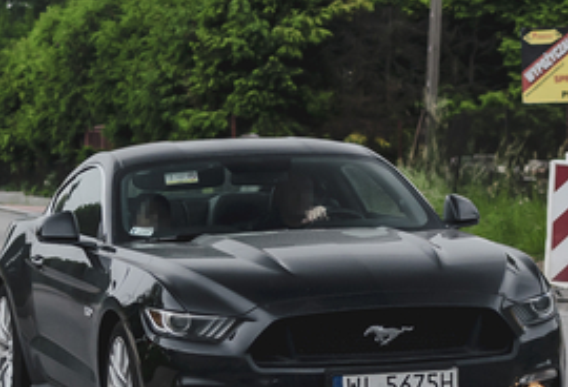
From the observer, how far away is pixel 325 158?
8.86 meters

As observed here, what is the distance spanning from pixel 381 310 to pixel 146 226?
1.60 meters

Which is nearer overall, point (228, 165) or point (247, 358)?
point (247, 358)

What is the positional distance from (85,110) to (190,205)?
3261 centimetres

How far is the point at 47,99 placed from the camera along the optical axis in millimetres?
42903

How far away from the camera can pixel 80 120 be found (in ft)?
135

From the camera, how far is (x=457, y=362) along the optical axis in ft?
23.9

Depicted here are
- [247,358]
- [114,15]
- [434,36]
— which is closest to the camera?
[247,358]

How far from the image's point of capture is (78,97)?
136 feet

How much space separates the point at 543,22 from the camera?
3641 centimetres

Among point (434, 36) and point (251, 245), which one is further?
point (434, 36)

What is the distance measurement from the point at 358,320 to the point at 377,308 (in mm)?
100

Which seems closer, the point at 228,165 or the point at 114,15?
the point at 228,165

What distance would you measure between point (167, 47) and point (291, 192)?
27.3 m

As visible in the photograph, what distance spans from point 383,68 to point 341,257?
1045 inches

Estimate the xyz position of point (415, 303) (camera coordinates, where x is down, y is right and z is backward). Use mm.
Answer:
(439, 523, -7206)

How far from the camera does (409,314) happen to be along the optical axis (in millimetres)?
7248

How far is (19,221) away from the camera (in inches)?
406

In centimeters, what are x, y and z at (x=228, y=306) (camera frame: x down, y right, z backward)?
(45, -22, -723)

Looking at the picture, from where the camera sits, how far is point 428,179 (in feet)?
87.6

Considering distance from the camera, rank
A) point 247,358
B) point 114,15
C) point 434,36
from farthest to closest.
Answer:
point 114,15, point 434,36, point 247,358

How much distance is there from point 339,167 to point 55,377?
173cm

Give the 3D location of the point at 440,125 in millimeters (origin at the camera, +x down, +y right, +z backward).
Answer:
(-1083, 2486, -28657)
